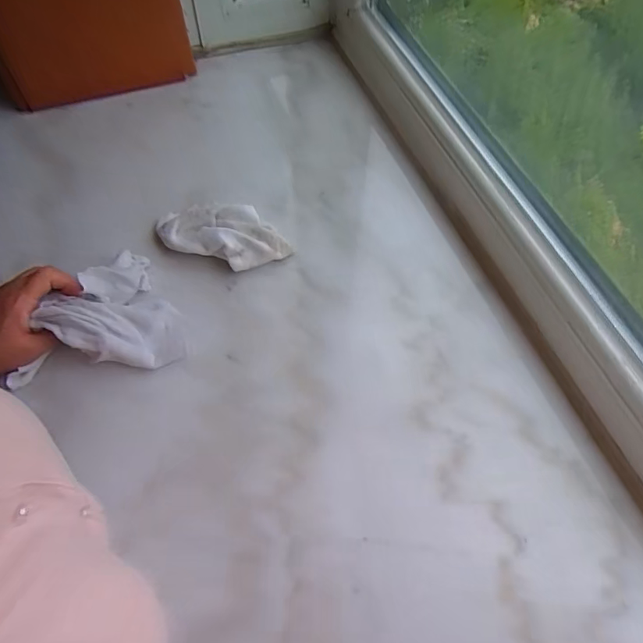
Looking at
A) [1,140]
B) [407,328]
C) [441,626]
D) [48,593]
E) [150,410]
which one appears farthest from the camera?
[1,140]

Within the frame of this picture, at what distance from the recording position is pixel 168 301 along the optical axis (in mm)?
559

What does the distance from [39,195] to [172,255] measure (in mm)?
231

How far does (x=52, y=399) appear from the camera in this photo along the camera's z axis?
1.633 feet

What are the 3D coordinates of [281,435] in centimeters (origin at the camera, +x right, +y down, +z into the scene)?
(-4.1, 11.6, 49.3)

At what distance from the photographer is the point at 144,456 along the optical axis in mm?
475

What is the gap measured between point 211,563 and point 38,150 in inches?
24.18

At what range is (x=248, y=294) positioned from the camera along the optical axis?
57.0 centimetres

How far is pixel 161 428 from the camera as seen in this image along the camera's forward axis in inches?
19.38

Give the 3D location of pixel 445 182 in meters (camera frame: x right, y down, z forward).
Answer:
(0.168, -0.188, 0.656)

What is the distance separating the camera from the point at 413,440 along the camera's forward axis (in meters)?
0.491

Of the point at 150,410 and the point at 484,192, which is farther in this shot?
the point at 484,192

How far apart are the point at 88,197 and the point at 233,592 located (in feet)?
1.716

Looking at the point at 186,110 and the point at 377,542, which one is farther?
the point at 186,110

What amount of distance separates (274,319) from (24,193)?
40.8 centimetres

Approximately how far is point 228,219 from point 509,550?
0.457 meters

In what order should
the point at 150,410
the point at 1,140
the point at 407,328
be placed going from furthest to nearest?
the point at 1,140
the point at 407,328
the point at 150,410

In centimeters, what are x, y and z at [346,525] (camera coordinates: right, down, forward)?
(2.3, 18.9, 45.1)

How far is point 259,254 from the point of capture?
57.6cm

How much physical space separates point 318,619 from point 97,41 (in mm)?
821

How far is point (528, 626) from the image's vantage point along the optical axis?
41.3 cm

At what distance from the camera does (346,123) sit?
0.746m

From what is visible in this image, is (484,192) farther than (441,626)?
Yes
